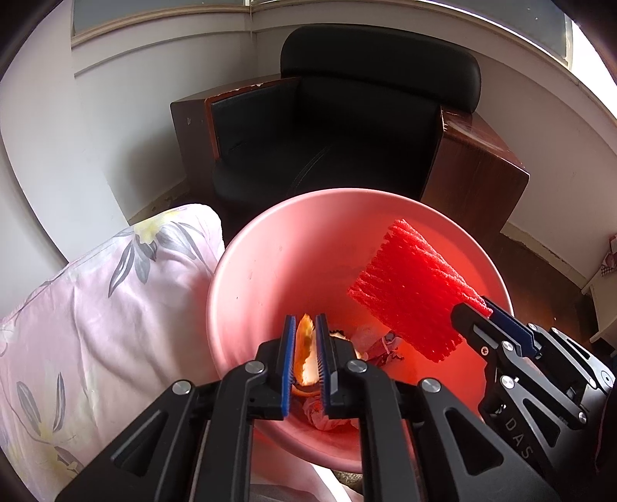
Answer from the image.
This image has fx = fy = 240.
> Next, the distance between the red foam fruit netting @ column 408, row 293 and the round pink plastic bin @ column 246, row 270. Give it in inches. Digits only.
4.8
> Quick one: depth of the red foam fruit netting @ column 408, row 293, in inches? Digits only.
5.8
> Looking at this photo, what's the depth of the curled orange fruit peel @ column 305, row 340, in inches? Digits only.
4.7
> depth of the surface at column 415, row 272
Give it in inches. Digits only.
5.7
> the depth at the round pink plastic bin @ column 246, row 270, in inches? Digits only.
7.3
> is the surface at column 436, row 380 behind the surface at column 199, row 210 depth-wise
no
